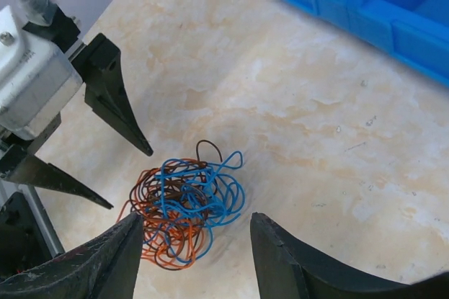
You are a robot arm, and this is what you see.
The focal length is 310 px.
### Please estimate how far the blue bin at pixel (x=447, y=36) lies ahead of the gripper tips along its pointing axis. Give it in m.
0.113 metres

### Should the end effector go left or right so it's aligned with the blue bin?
right

